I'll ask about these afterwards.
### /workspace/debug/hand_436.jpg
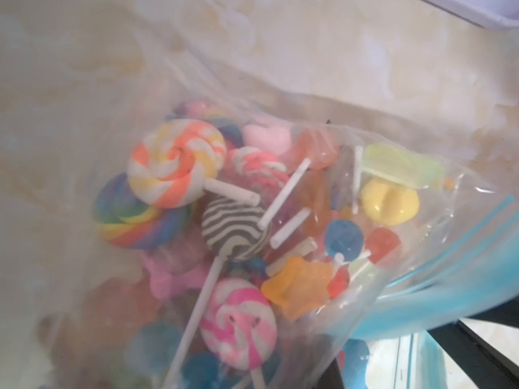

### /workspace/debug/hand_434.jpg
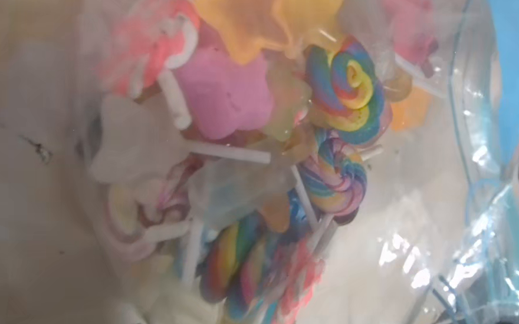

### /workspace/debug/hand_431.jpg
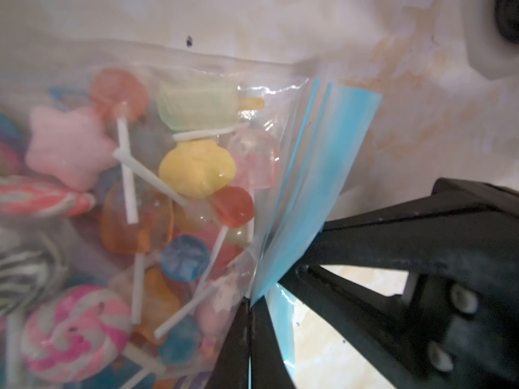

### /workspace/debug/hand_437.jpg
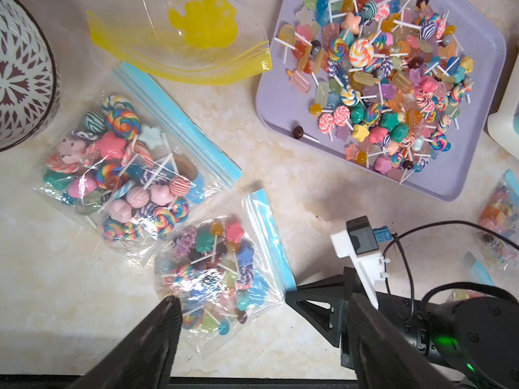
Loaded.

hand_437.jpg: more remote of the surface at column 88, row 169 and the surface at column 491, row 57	The surface at column 491, row 57
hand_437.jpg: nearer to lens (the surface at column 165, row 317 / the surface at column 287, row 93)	The surface at column 165, row 317
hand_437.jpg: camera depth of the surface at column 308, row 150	0.278 m
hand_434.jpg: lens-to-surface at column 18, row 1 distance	0.082 m
